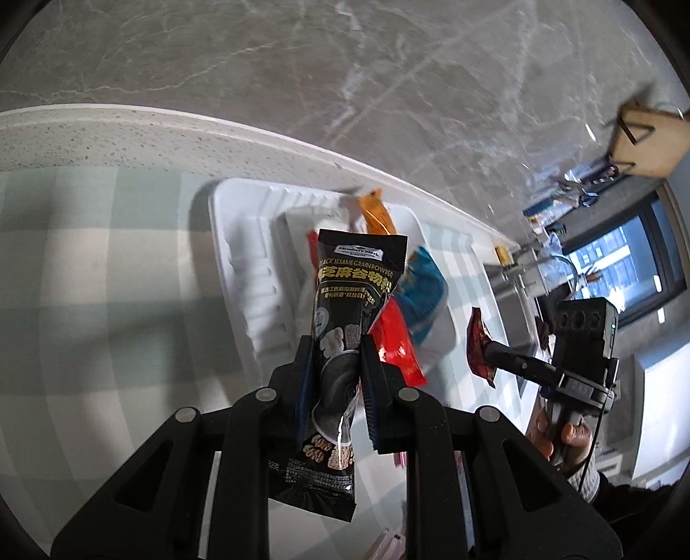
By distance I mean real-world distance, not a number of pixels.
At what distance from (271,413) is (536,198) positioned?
0.795 meters

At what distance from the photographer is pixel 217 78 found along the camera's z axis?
0.358ft

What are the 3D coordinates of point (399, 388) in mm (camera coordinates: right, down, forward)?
(21, 36, 82)

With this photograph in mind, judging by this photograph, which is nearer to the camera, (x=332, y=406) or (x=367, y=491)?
(x=332, y=406)

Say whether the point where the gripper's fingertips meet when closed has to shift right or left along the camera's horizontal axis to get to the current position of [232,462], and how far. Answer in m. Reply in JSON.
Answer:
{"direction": "left", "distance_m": 0.025}

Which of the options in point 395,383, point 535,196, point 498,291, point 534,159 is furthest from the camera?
point 498,291

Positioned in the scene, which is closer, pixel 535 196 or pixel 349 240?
pixel 349 240

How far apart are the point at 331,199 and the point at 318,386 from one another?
20.4cm

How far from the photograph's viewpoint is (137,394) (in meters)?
0.111

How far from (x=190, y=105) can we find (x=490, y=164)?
376 millimetres

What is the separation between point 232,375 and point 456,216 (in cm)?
43.3

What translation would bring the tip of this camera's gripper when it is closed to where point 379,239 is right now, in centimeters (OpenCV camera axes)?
(2.1, -5.5, 0.2)

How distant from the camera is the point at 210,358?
15.7cm

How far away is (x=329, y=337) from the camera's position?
0.108m

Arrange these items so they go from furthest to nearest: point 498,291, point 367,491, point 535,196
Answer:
point 498,291
point 535,196
point 367,491

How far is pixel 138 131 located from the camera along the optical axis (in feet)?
0.360

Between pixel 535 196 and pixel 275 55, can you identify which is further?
pixel 535 196

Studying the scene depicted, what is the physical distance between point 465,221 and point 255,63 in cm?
47.7

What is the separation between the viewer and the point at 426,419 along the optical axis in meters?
0.064

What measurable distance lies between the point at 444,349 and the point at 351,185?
22.9 cm

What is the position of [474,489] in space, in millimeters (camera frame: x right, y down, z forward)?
(35, 54, 46)

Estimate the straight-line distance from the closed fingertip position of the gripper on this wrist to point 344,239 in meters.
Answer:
0.055

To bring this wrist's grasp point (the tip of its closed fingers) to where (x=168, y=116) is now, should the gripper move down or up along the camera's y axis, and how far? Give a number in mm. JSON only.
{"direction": "up", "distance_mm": 133}

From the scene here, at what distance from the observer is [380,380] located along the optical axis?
0.086 meters

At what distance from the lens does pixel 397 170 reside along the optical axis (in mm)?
269

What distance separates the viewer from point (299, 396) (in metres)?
0.078

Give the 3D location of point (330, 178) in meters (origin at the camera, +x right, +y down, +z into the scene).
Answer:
(-0.008, -0.097, 0.244)
